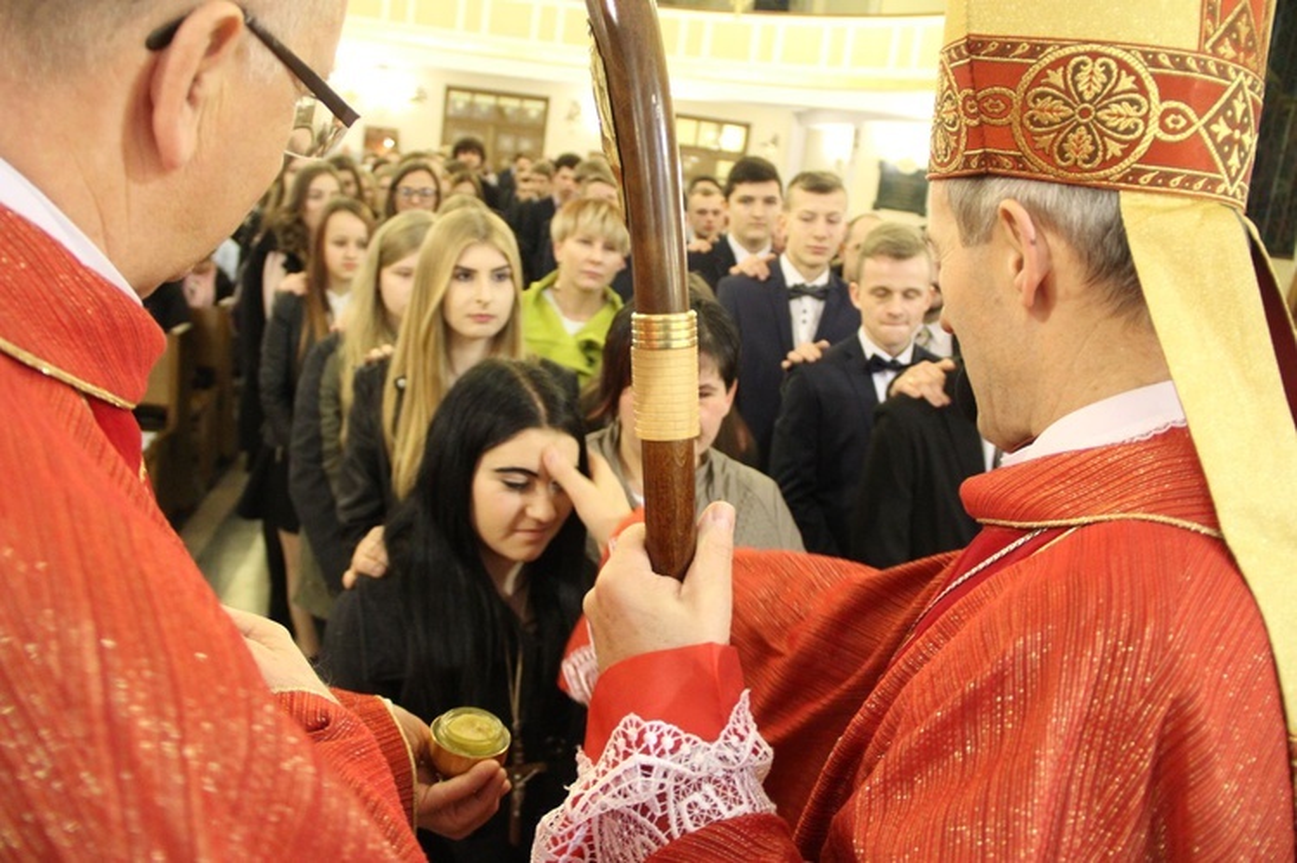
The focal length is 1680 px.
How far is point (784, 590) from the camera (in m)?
1.432
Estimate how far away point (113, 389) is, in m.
0.910
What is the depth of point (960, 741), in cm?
105.2
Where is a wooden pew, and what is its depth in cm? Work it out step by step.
Location: (170, 426)
Edge pixels: (170, 519), (172, 329)
Apparent size = sqrt((172 - 170)^2 + (519 - 329)^2) = 190 px
Actual size: about 41.0 cm
Distance = focal length * actual size / apparent size = 1680 * 41.0 / 190 = 362.5 cm
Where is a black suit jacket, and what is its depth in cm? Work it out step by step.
Location: (825, 441)
Edge pixels: (808, 550), (843, 339)
Apparent size = sqrt((843 - 808)^2 + (550 - 339)^2) = 214 px
Actual size: about 34.0 cm
Distance = focal length * actual size / apparent size = 1680 * 34.0 / 214 = 266.9 cm
